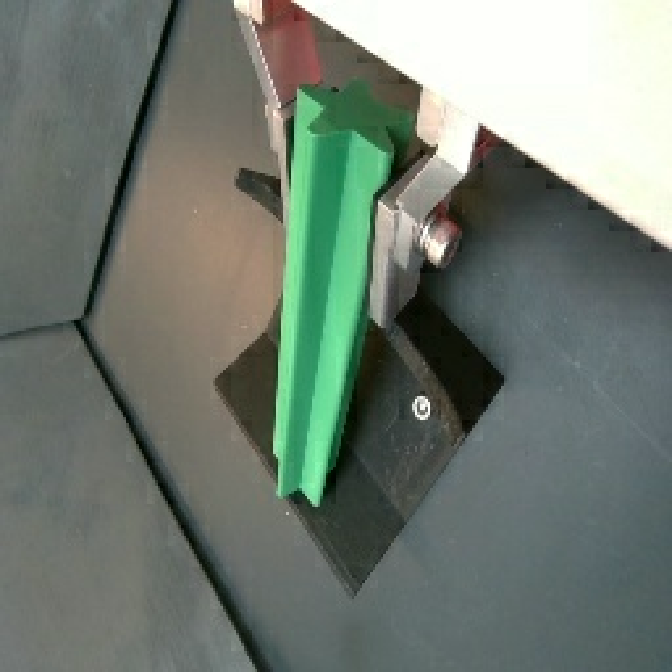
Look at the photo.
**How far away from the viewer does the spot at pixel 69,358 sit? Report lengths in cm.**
The depth is 37.4 centimeters.

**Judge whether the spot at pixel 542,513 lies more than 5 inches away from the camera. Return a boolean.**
true

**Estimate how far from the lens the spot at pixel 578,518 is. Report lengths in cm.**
Maybe 18.2 centimeters.

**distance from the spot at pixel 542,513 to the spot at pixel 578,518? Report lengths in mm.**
Looks like 15 millimeters.

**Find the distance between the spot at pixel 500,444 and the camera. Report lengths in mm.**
About 197 millimeters.

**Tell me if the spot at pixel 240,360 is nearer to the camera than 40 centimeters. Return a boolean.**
true

